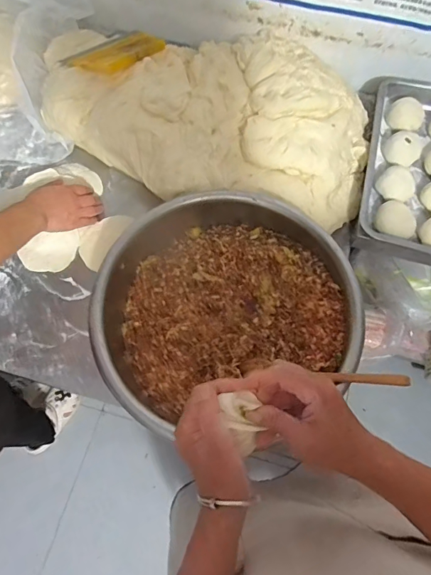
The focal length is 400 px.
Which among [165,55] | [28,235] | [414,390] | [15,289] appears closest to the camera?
[28,235]

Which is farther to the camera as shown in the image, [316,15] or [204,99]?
[316,15]

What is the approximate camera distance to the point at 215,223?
710 millimetres

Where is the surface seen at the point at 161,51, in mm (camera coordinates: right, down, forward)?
(-110, -477, 800)

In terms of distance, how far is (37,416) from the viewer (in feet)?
3.691

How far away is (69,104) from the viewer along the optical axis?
0.764m

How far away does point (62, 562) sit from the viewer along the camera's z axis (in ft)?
4.081

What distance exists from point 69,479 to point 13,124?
108.3 cm

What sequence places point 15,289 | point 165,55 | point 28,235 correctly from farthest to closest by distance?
point 165,55
point 15,289
point 28,235

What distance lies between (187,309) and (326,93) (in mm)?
486

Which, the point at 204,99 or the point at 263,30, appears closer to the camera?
the point at 204,99

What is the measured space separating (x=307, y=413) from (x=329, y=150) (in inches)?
20.60

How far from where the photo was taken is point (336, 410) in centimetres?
36.7

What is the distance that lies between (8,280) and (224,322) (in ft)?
1.340

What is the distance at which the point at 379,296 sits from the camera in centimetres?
100.0

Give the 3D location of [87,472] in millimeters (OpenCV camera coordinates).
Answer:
(-426, 615, 1312)

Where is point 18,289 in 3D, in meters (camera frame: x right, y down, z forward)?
(-0.356, 0.005, 0.715)

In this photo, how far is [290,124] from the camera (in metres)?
0.714

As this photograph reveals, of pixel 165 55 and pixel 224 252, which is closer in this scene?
pixel 224 252

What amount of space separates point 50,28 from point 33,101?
0.664ft

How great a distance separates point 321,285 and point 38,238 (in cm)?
52.2

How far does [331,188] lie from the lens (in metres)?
0.729

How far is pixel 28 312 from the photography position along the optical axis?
69.9 centimetres
